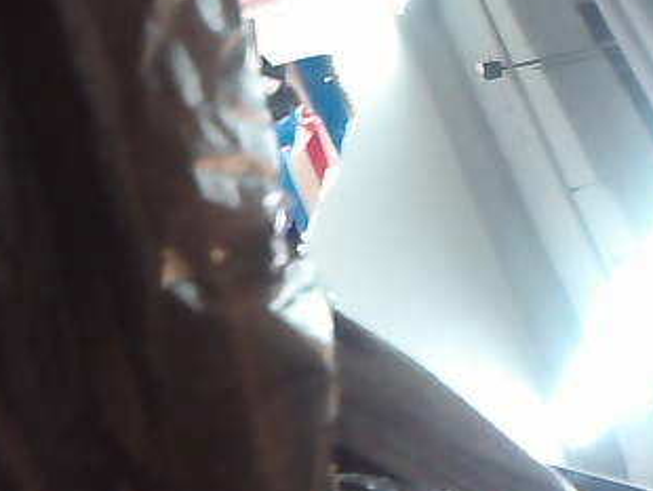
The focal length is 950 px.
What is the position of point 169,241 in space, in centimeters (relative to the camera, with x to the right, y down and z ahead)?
(-2.0, -0.1, 12.3)

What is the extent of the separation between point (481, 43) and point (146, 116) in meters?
5.971

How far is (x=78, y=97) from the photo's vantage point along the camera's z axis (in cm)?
12.3

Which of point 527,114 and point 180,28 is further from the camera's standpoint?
point 527,114

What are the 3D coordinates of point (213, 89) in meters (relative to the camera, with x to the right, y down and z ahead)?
(-0.015, -0.021, 0.127)

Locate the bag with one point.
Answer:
(66, 194)

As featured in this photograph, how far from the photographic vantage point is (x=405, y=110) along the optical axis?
6015 millimetres

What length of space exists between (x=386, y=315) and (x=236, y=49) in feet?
17.190

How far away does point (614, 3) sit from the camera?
4707 mm

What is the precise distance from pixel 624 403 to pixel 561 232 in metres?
0.988

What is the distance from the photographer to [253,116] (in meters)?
0.131

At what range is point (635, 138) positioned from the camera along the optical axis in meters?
5.039

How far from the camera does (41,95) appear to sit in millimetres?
125

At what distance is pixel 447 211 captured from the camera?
5.703 meters

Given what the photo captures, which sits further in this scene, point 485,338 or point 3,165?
point 485,338

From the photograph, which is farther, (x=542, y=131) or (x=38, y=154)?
(x=542, y=131)

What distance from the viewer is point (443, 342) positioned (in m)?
5.317

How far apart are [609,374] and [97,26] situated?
476.5 centimetres
